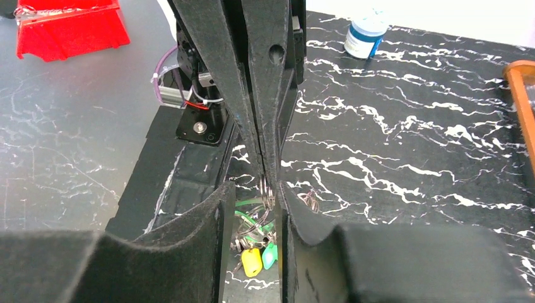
How far do I shift left or right to line up with the yellow key located at x=251, y=259 (cm)? Return JSON. Use signs: + is right.
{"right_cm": -1.1}
if the hand moves 1.4cm straight ahead, does it still fall short of the yellow key located at x=251, y=259
Return JSON.
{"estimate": true}
